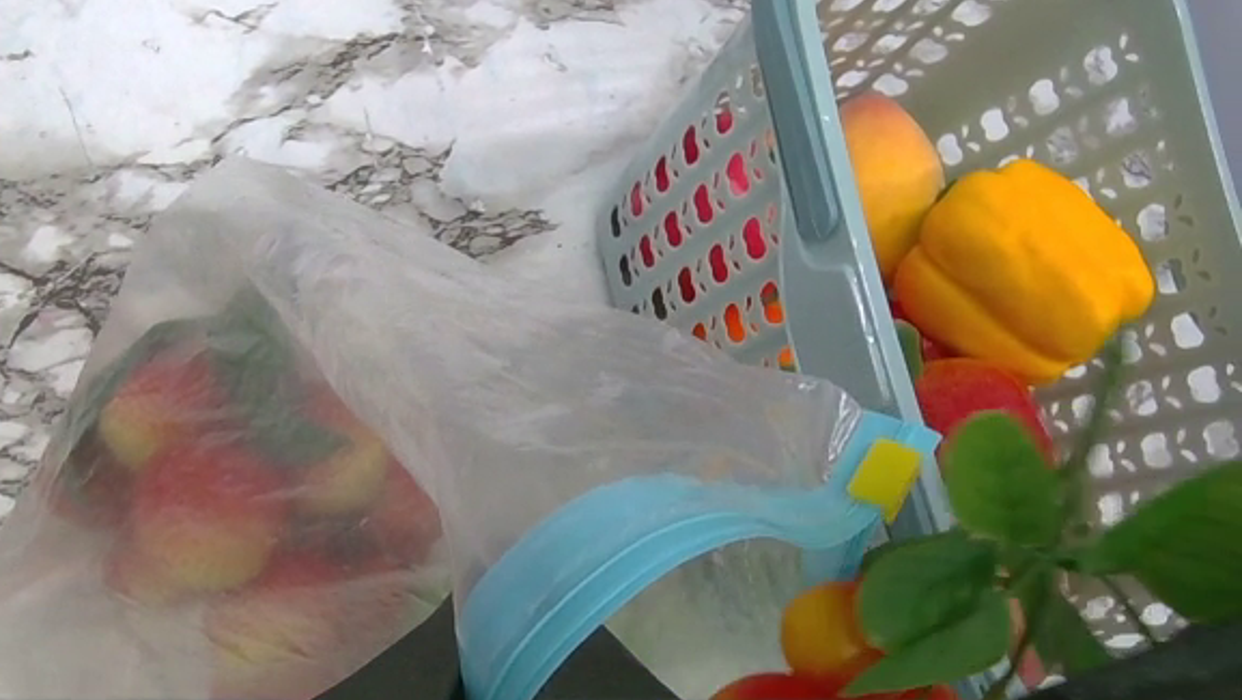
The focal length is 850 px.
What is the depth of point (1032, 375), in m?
0.328
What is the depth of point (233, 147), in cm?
33.1
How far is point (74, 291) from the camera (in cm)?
30.0
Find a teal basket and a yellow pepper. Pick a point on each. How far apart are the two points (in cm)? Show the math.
Teal basket: at (1038, 44), depth ≈ 33.5 cm
Yellow pepper: at (1019, 272), depth ≈ 31.4 cm
Difference in the image plane ≈ 9.9 cm
Depth difference = 33.5 − 31.4 = 2.1 cm
Straight-line distance = √(difference in the image plane² + depth difference²) = √(9.9² + 2.1²) = 10.1 cm
